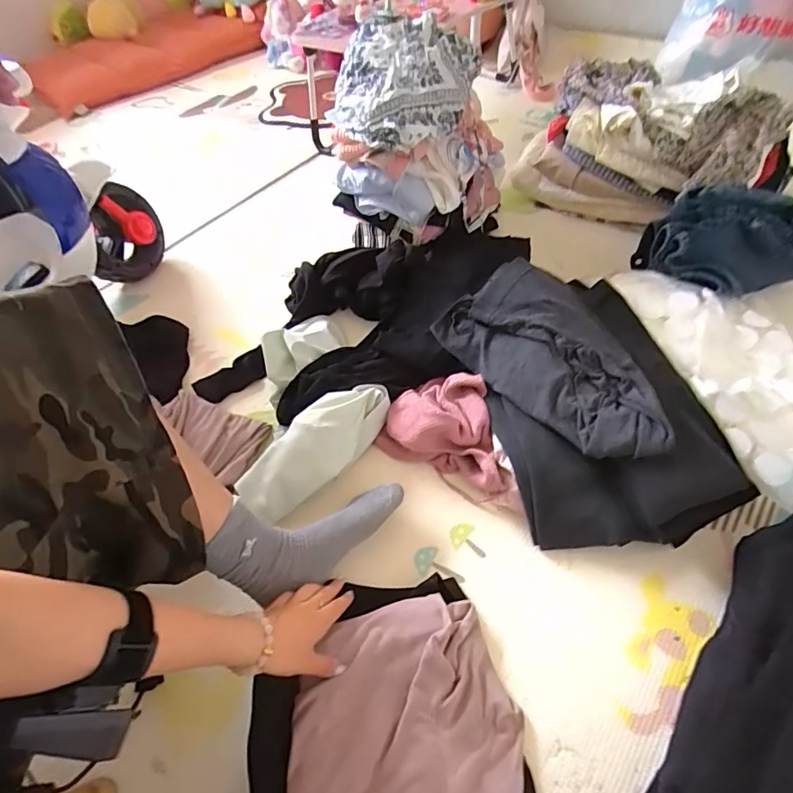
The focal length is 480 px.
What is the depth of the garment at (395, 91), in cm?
77.2
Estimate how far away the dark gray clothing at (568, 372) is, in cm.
68.2
